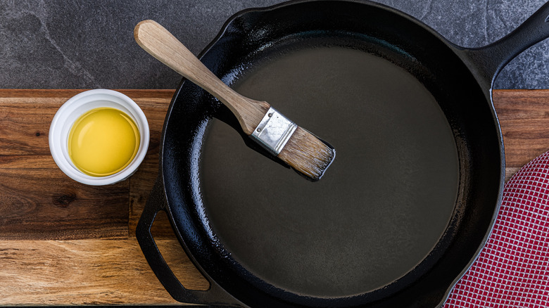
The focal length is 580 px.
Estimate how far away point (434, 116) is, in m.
0.573
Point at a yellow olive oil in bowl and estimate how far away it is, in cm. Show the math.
Position in the image: (103, 141)
Edges: (71, 159), (134, 123)
Size in pixels = √((134 − 71)² + (159 − 123)²) = 73 px
Physical size ≈ 6.8 cm
Depth = focal length × physical size / size in pixels = 580 × 6.8 / 73 = 54.0 cm
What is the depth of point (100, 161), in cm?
53.8
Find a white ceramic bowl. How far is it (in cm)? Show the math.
Position in the image: (79, 110)
Edges: (50, 150), (142, 112)
Size in pixels = √((142 − 50)² + (150 − 112)²) = 100 px
Physical size ≈ 9.0 cm
Depth = focal length × physical size / size in pixels = 580 × 9.0 / 100 = 52.2 cm
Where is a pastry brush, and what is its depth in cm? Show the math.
Position in the image: (241, 105)
Edges: (136, 25), (325, 169)
Size in pixels = √((325 − 136)² + (169 − 25)²) = 238 px
Physical size ≈ 21.9 cm
Depth = focal length × physical size / size in pixels = 580 × 21.9 / 238 = 53.4 cm
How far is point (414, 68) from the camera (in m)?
0.581
